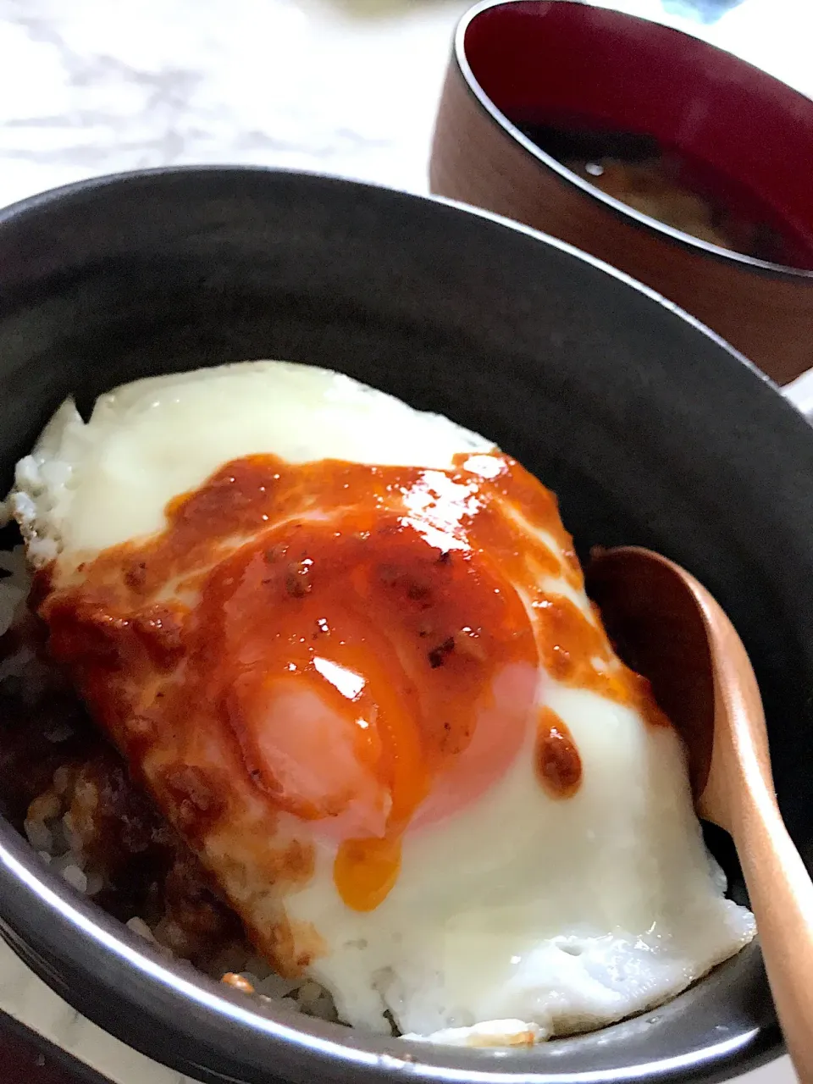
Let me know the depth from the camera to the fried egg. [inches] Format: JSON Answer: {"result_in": 8.3}
